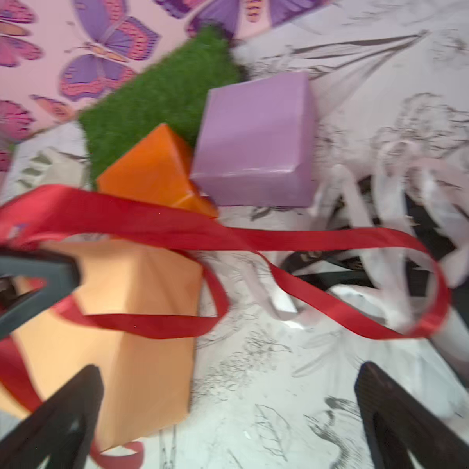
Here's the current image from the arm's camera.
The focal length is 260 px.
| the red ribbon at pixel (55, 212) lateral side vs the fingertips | left |
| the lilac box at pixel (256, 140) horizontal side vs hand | right |
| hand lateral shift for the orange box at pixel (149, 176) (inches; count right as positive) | -4 |
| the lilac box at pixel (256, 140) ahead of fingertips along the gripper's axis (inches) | 10 |
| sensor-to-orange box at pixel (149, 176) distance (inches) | 14 |
